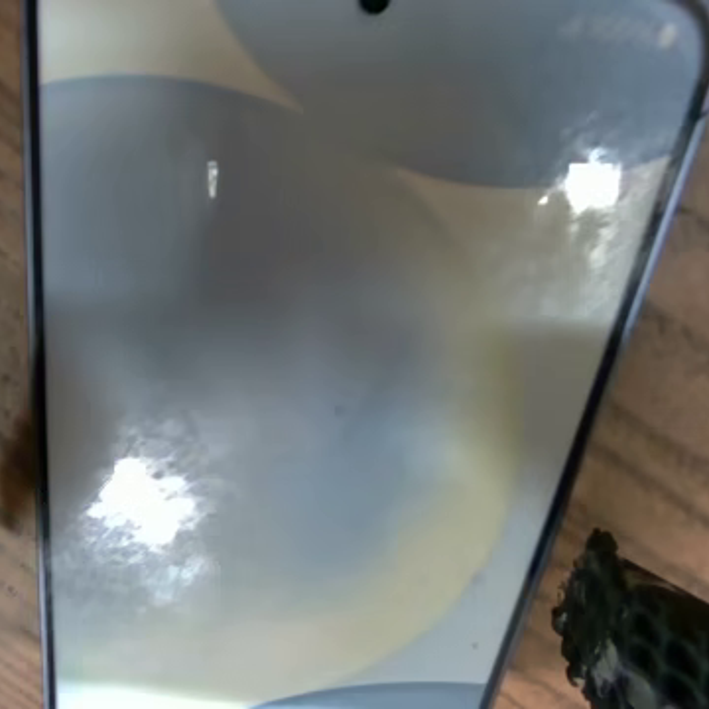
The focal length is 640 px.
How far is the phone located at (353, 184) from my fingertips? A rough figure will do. 6 cm
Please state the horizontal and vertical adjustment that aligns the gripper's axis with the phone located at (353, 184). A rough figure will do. right by 1 cm, up by 6 cm
